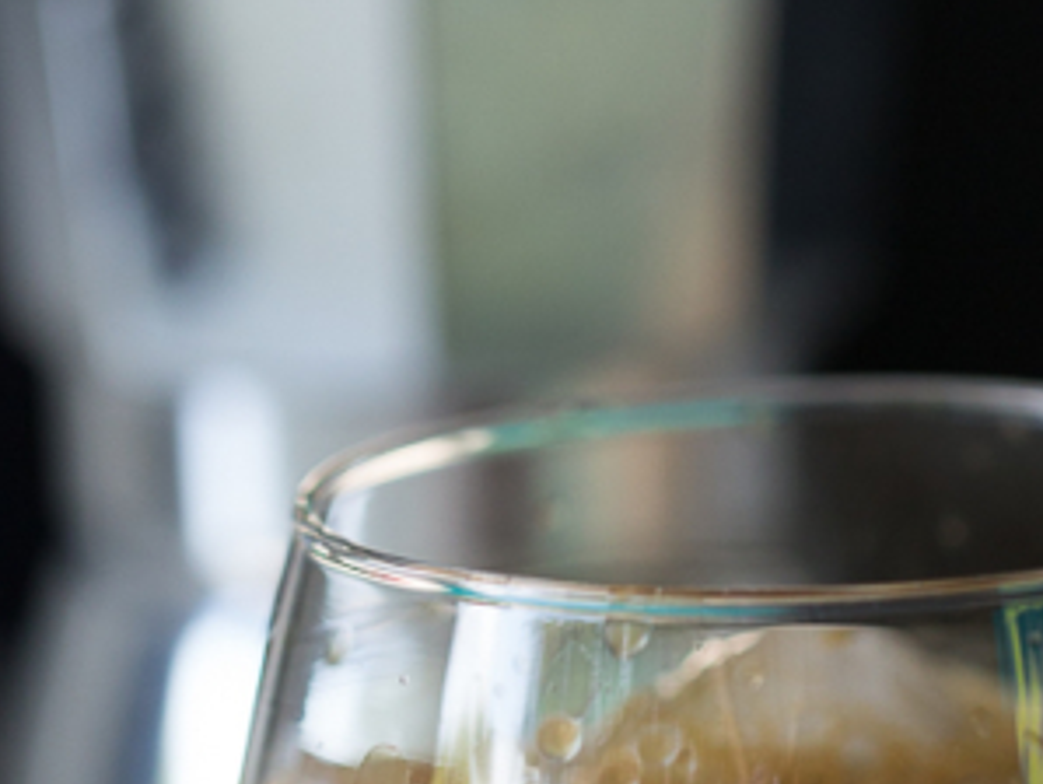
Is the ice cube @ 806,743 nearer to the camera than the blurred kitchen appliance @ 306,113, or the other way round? The ice cube, by the look of it.
